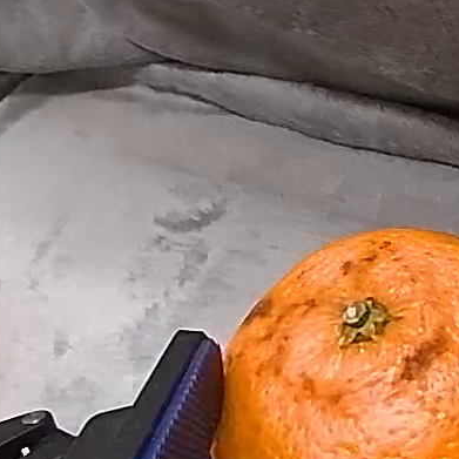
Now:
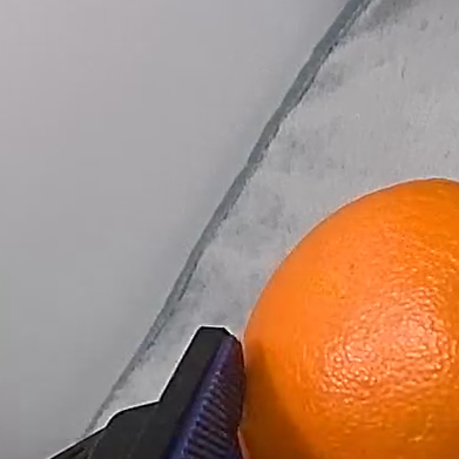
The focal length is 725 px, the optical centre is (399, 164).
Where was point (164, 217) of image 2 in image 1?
out of view
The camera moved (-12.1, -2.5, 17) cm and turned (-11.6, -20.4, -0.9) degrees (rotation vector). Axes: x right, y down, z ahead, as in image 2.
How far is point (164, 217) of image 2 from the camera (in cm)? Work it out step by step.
Same point in image 1: out of view, so can't triangulate
Depth by eye ~ 29.0 cm
